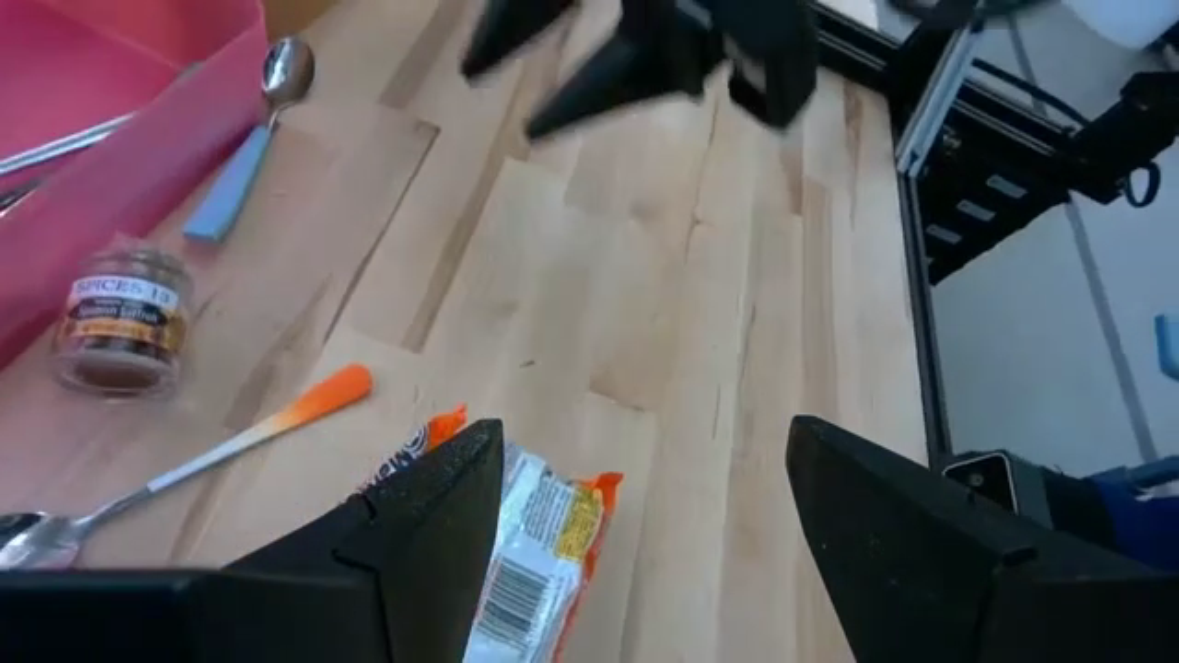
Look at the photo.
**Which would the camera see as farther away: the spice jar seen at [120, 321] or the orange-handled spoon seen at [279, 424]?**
I'd go with the orange-handled spoon.

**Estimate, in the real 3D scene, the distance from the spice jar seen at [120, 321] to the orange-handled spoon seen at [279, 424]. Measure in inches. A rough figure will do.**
Roughly 3 in.

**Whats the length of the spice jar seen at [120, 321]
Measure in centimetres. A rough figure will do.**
Around 6 cm long.

